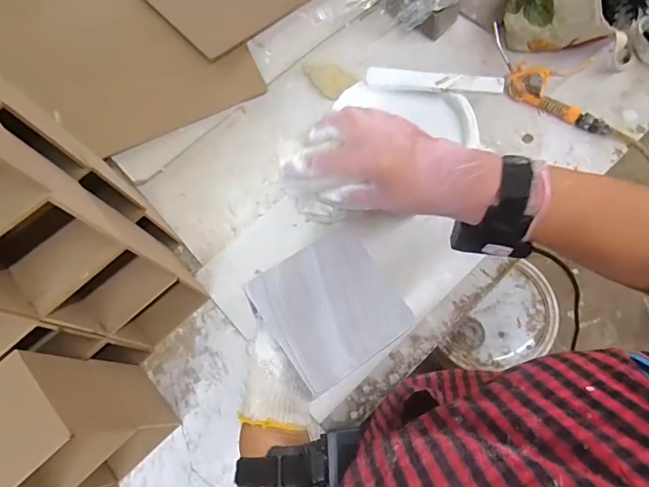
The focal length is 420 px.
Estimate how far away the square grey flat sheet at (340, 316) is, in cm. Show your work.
Endpoints: (288, 257), (363, 364)
Physical size: about 11.1 cm
Size in pixels = sqrt((363 - 288)^2 + (364 - 257)^2) = 131 px
Depth = focal length * physical size / size in pixels = 420 * 11.1 / 131 = 35.6 cm
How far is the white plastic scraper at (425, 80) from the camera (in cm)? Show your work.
Endpoints: (365, 77), (504, 88)
Physical size: about 21.1 cm
Size in pixels = sqrt((504 - 365)^2 + (88 - 77)^2) = 139 px
Depth = focal length * physical size / size in pixels = 420 * 21.1 / 139 = 63.8 cm
